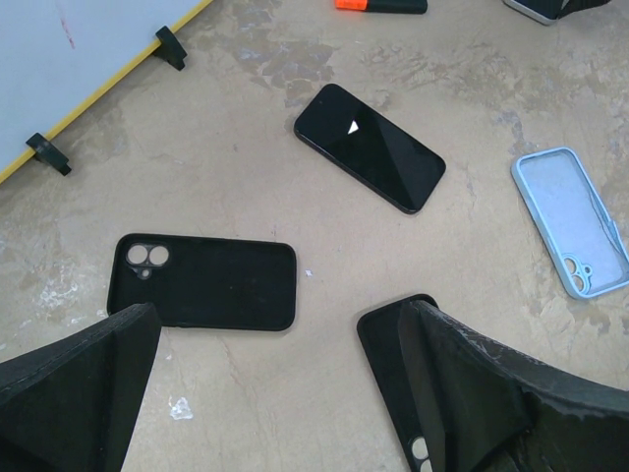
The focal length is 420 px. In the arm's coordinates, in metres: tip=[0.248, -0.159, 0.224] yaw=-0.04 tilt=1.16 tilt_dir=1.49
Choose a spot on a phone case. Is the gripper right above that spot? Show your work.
Phone case: at (221, 285)
Spot straight below the gripper: (260, 353)
Gap right in the image ≈ -0.035 m
Gap up in the image ≈ 0.054 m
Image right, in the arm's axes = (cos(yaw), sin(yaw)) = (cos(-0.04), sin(-0.04)) = (0.999, -0.040)
Image up, in the arm's axes = (-sin(yaw), cos(yaw)) = (0.040, 0.999)
Move = gap right × image right + gap up × image up = -0.035 × (0.999, -0.040) + 0.054 × (0.040, 0.999) = (-0.033, 0.055) m
Goal = tip + move = (0.248, -0.159) + (-0.033, 0.055) = (0.215, -0.104) m
Distance to move = √((-0.033)² + 0.055²) = 0.064 m
Lined up (within 0.02 m)? 0.064 ≥ 0.02, so no
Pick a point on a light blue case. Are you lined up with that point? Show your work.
Light blue case: at (575, 223)
Spot straight below the gripper: (260, 353)
Gap right in the image ≈ 0.312 m
Gap up in the image ≈ 0.131 m
Image right, in the arm's axes = (cos(yaw), sin(yaw)) = (cos(-0.04), sin(-0.04)) = (0.999, -0.040)
Image up, in the arm's axes = (-sin(yaw), cos(yaw)) = (0.040, 0.999)
Move = gap right × image right + gap up × image up = 0.312 × (0.999, -0.040) + 0.131 × (0.040, 0.999) = (0.317, 0.118) m
Goal = tip + move = (0.248, -0.159) + (0.317, 0.118) = (0.565, -0.041) m
Distance to move = √(0.317² + 0.118²) = 0.338 m
Lined up (within 0.02 m)? 0.338 ≥ 0.02, so no
